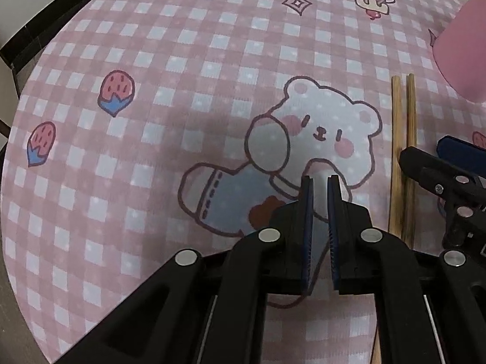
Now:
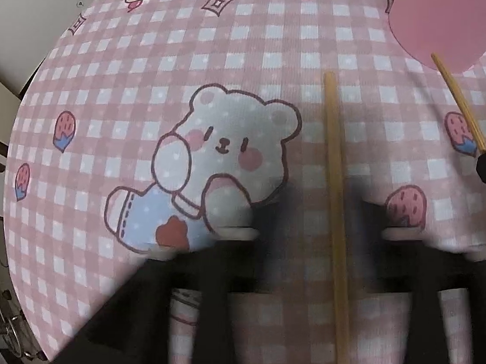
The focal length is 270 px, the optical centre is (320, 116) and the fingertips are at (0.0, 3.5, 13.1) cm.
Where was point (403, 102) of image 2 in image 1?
[447, 119]
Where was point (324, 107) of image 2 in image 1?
[396, 114]
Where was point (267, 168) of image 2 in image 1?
[357, 157]
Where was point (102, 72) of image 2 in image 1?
[171, 39]
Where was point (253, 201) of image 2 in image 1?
[348, 184]
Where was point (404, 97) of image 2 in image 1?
[447, 116]
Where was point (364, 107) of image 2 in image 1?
[423, 118]
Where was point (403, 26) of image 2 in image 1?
[446, 60]
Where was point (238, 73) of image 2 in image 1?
[326, 72]
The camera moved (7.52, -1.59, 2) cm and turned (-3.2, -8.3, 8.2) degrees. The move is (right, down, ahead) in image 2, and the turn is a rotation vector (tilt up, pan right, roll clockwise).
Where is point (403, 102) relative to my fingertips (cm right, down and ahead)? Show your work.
In image 1: (447, 119)
Lens distortion: too large to triangulate
Depth ≈ 16.0 cm
Right of the camera ≈ 5.1 cm
Down from the camera ≈ -0.8 cm
Offset = (right, down, depth) - fingertips = (5.1, -0.8, 16.0) - (0.0, 3.5, 13.1) = (5.1, -4.3, 2.9) cm
Is that point where the fingertips would close? no
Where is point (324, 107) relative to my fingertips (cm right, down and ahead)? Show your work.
In image 1: (396, 114)
Lens distortion: small
With the camera's turn undone = (396, 114) rotated by (3.2, 8.3, -8.2) degrees = (438, 84)
Disparity in x = 438 - 324 = 114 px
Pixels from centre = 438 - 320 = 118 px
Depth = (focal length × move right - pixels from centre × move ahead) / disparity = (270 × 7.52 - 118 × 2) / 114 = (2030.4 - 236) / 114 = 1794.4 / 114 = 15.7 cm
Right of the camera = (x - centre x) × depth / focal length = (324 - 320) × 15.7 / 270 = 0.2 cm
Down from the camera = (y - centre y) × depth / focal length = (107 - 116) × 15.7 / 270 = -0.5 cm
Offset = (right, down, depth) - fingertips = (0.2, -0.5, 15.7) - (0.0, 3.5, 13.1) = (0.2, -4.0, 2.6) cm
Is that point where the fingertips would close? no
